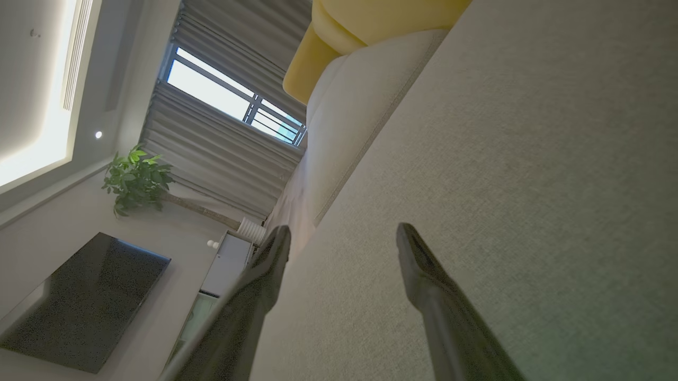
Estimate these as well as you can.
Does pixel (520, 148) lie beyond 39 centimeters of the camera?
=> no
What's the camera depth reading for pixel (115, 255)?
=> It's about 243.3 centimeters away.
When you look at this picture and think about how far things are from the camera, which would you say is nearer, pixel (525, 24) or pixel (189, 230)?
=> Going with pixel (525, 24).
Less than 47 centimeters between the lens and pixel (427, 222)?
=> yes
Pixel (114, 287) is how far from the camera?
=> 221.4 centimeters.
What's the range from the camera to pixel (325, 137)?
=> That's 85.1 centimeters.
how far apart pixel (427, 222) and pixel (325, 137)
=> About 69.6 centimeters, straight-line.
